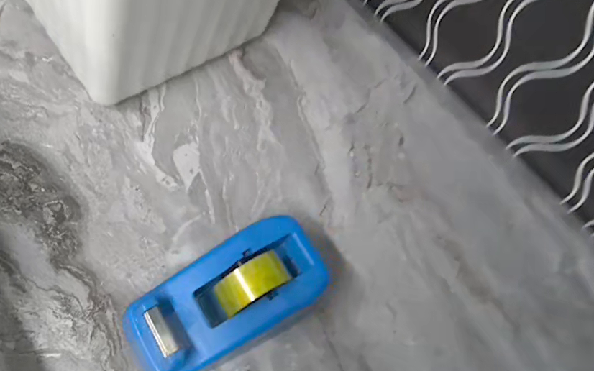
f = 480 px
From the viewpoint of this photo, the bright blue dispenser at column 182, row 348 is 10 in away.
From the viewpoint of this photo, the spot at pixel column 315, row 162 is 15 in away.
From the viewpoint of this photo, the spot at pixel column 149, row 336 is 10 in away.
